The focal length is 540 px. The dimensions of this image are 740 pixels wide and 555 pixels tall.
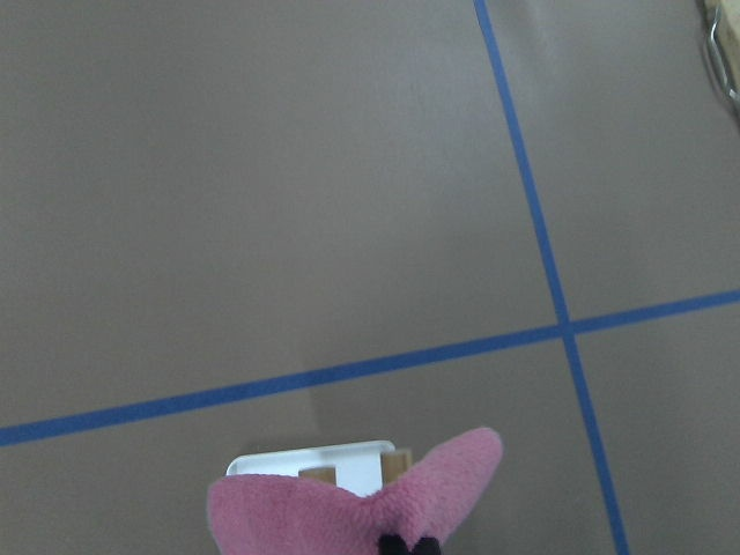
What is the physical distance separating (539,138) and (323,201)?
0.619ft

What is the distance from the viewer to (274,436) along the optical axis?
1.091ft

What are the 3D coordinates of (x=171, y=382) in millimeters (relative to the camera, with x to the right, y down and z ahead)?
(-120, 62, 326)

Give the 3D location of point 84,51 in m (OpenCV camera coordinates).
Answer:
(-0.193, -0.155, 0.362)

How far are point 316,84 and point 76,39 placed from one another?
0.16 m

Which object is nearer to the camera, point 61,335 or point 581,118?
point 61,335

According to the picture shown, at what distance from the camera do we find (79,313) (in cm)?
32.2

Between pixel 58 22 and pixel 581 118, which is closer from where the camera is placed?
pixel 58 22

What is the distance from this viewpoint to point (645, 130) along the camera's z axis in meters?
0.46

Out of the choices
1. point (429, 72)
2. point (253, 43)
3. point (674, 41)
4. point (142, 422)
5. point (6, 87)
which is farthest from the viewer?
point (674, 41)

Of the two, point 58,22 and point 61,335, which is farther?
point 58,22

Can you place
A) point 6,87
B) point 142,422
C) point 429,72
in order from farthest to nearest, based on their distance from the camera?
1. point 429,72
2. point 6,87
3. point 142,422

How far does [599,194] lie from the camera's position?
1.428 ft

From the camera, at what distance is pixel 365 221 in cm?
38.1

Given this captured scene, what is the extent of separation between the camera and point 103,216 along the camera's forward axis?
1.113ft

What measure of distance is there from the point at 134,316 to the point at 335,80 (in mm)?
221

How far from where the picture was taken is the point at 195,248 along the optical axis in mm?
348

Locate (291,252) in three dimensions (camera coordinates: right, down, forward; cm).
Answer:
(-5.3, -1.9, 36.3)

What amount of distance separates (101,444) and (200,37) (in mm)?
281

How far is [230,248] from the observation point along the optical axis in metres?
0.35

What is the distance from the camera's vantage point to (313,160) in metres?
0.38

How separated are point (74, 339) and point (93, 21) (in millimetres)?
220

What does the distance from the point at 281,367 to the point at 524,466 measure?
0.18m
